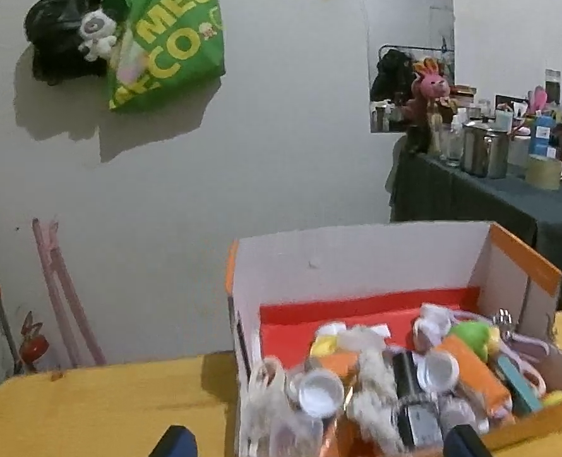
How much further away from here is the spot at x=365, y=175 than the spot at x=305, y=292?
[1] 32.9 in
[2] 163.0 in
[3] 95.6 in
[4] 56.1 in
1
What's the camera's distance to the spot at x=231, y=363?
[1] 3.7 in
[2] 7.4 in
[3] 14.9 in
3
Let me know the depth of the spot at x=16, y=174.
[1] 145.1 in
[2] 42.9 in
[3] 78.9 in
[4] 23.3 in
2
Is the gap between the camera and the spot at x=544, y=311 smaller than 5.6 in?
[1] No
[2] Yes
1
